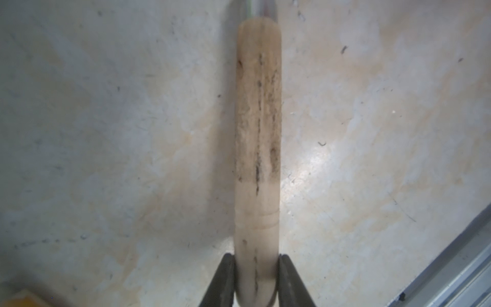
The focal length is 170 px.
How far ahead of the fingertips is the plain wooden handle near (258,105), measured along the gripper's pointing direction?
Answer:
About 16 mm.
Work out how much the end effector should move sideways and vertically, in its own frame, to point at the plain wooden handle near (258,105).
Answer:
3 mm to the right and 75 mm up.
